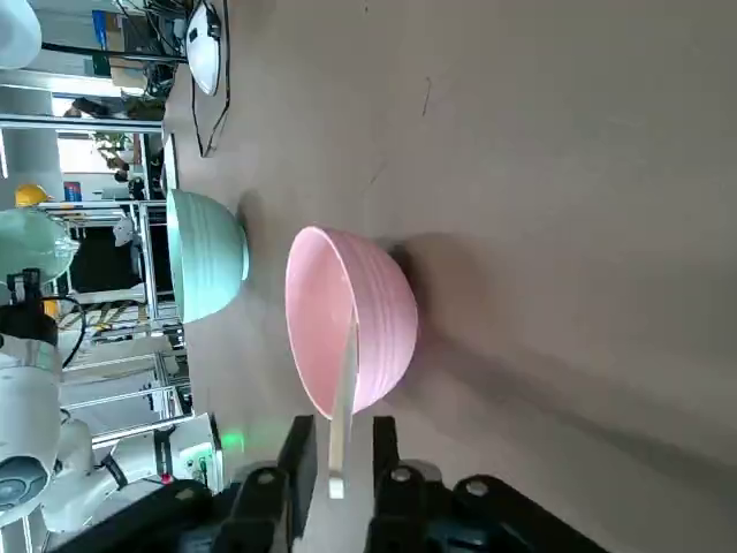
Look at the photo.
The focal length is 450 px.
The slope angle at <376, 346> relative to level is 73°.
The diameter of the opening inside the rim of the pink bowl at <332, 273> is 113 mm.
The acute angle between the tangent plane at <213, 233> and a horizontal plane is 65°.
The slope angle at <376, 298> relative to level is 70°.
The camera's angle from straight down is 62°.
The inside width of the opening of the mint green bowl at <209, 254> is 186 mm.
